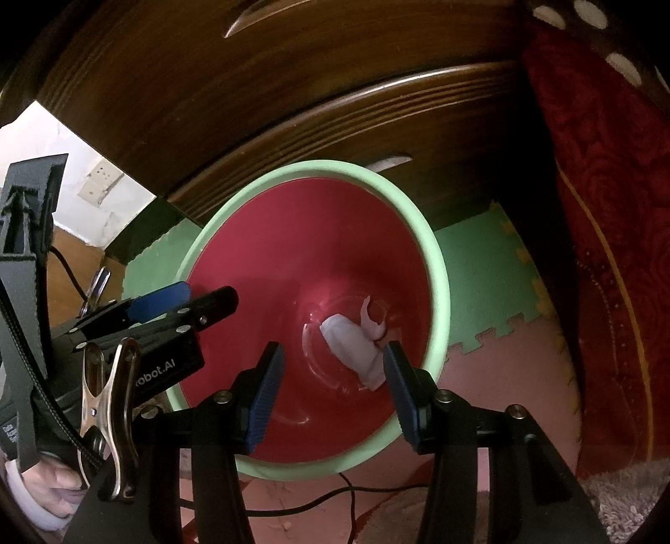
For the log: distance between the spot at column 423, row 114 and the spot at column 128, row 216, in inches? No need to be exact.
31
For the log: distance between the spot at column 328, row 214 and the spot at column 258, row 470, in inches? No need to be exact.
9
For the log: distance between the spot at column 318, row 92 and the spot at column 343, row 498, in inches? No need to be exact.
20
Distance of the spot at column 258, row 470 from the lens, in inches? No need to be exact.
5
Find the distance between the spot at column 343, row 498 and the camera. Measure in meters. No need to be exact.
0.31
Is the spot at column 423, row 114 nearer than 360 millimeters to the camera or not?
yes
